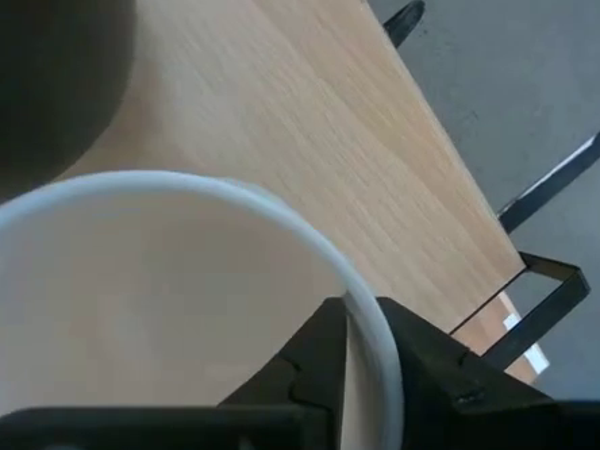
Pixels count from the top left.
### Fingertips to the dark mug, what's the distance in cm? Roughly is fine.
About 9 cm straight-line.

